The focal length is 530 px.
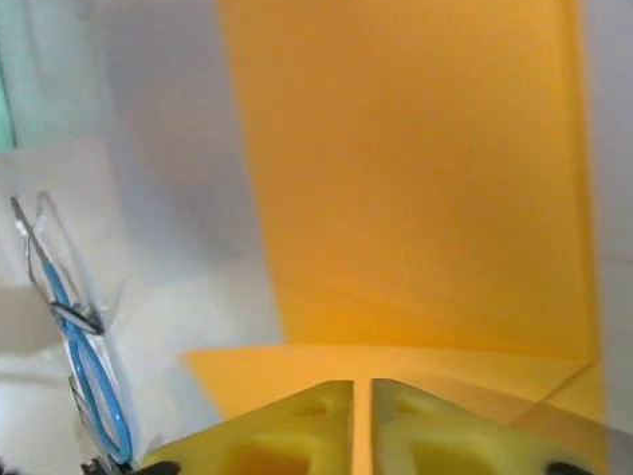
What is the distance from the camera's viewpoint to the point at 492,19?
0.264 feet

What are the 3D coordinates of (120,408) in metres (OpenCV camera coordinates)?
(-0.171, 0.149, 0.477)

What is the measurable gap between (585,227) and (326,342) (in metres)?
0.090

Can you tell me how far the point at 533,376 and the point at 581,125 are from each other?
4.7cm

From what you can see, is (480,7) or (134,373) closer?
(480,7)

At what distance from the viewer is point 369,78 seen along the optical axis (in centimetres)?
10.7

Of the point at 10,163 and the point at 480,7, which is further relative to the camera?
the point at 10,163

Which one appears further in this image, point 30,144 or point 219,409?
point 30,144

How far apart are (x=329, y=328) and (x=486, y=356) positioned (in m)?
0.055

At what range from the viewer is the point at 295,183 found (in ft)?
0.466

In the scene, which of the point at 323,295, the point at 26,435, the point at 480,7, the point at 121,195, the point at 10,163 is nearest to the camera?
the point at 480,7

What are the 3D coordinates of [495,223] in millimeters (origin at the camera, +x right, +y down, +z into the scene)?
(32, -2, 92)

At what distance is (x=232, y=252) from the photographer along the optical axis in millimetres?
188

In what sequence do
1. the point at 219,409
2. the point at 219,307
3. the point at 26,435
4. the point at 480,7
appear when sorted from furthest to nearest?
the point at 26,435
the point at 219,409
the point at 219,307
the point at 480,7

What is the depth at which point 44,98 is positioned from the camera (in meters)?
0.374

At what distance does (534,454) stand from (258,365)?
0.144 metres

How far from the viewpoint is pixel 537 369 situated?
94 millimetres

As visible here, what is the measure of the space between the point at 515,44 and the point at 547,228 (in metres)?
0.030

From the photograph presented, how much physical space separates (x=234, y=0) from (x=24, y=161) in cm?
47.2

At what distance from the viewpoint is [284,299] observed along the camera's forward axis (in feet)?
0.546

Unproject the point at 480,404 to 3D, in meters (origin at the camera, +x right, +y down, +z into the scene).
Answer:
(0.034, 0.035, 0.109)

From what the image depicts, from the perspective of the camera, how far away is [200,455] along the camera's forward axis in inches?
2.68

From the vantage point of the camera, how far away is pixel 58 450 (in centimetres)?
75.5
